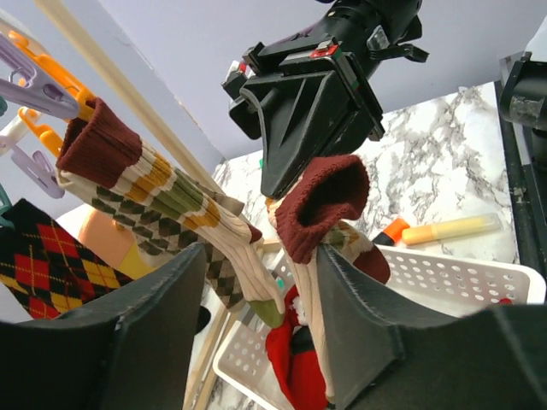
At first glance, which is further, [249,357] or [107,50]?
[107,50]

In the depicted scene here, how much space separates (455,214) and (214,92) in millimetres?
681

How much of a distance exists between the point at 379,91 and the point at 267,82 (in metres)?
0.597

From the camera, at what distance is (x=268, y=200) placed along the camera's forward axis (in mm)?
199

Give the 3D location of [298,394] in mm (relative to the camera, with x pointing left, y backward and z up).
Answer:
(-26, -381, -212)

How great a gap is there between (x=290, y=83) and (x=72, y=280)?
365 millimetres

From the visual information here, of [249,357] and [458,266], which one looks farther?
[249,357]

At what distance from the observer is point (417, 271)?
1.240 feet

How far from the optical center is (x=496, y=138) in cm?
52.2

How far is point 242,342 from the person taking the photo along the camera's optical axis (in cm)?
42.2

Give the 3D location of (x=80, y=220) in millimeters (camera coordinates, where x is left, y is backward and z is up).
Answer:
(295, -501, -17)

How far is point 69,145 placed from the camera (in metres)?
0.241

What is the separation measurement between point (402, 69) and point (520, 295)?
21.58 inches

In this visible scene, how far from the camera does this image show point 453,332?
0.135 feet

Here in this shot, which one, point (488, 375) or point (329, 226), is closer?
point (488, 375)

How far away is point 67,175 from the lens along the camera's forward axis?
27.6 cm

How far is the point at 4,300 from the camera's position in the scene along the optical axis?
1.845ft

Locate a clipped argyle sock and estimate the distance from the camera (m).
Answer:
(171, 188), 0.262 m

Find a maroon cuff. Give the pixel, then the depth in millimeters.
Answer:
[323, 201], 160 millimeters
